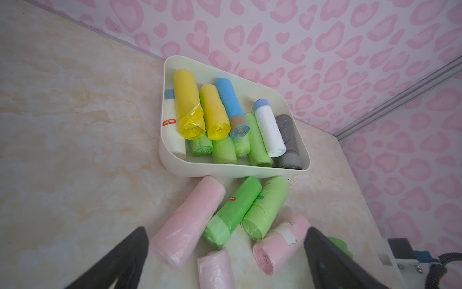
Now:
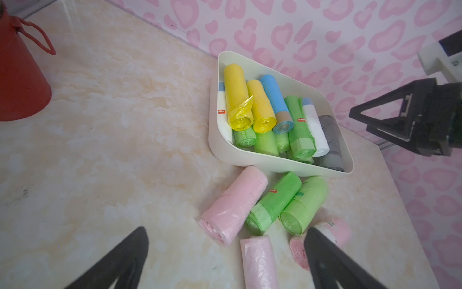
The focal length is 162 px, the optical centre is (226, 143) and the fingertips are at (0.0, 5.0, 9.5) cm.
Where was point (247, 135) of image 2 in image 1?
[202, 143]
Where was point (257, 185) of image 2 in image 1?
[213, 196]
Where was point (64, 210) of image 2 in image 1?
out of view
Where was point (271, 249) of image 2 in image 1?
[228, 264]
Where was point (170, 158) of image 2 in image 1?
[113, 179]
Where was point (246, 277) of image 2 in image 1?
out of view
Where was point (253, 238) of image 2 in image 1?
[209, 255]
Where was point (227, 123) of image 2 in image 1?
[178, 134]
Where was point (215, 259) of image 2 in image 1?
[169, 285]
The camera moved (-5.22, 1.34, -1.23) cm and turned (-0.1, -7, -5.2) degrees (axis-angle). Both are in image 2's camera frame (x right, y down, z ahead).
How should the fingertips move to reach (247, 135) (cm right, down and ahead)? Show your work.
Same point in image 1: (202, 143)
Lens distortion: small
With the camera's turn undone = (202, 143) rotated by (0.1, 7, 5.2) degrees = (222, 141)
Disparity in x = 222 - 247 = -25 px
Pixels from centre = 222 - 226 = -4 px
Depth = (focal length * move right - pixels from centre * move ahead) / disparity = (162 * (-5.22) - (-4) * (-1.23)) / (-25) = (-845.64 - 4.92) / (-25) = -850.56 / (-25) = 34.0 cm
Right of the camera ~ 4.6 cm
Down from the camera ~ -1.7 cm
From the fingertips = (right, down, depth) - fingertips = (4.6, -1.7, 34.0) - (0.0, 5.0, 9.5) = (4.6, -6.7, 24.5) cm
Between the fingers? no
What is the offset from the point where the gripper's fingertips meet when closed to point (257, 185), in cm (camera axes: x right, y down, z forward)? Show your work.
Same point in image 1: (213, 196)
Lens distortion: small
With the camera's turn undone = (213, 196) rotated by (0.1, 7, 5.2) degrees = (228, 195)
Disparity in x = 228 - 257 = -29 px
Pixels from centre = 228 - 226 = 2 px
Depth = (focal length * move right - pixels from centre * move ahead) / disparity = (162 * (-5.22) - 2 * (-1.23)) / (-29) = (-845.64 - (-2.46)) / (-29) = -843.18 / (-29) = 29.1 cm
Right of the camera ~ 5.7 cm
Down from the camera ~ 6.9 cm
From the fingertips = (right, down, depth) - fingertips = (5.7, 6.9, 29.1) - (0.0, 5.0, 9.5) = (5.7, 1.9, 19.6) cm
Between the fingers? no
